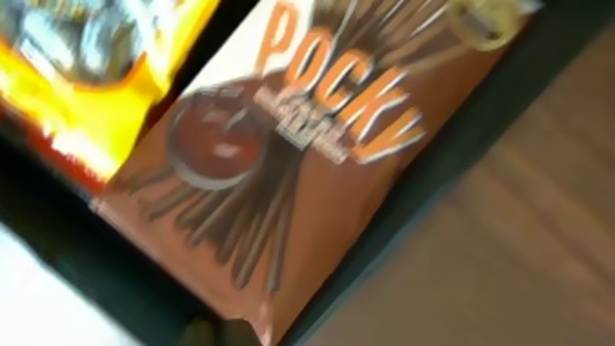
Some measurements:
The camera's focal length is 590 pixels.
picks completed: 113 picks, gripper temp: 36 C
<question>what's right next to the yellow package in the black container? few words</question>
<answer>a brown Pocky box</answer>
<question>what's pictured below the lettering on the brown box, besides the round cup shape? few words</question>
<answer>a fan of chocolate-coated sticks</answer>
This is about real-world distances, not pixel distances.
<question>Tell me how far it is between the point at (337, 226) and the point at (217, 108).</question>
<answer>6 cm.</answer>
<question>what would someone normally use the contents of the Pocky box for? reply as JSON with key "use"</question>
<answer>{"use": "eating as a snack"}</answer>
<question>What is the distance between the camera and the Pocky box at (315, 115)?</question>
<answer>20 cm.</answer>
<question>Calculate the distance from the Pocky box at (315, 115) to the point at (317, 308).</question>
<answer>7 cm.</answer>
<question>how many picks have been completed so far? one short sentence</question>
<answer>113 picks have been completed.</answer>
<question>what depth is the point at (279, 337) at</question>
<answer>22 cm.</answer>
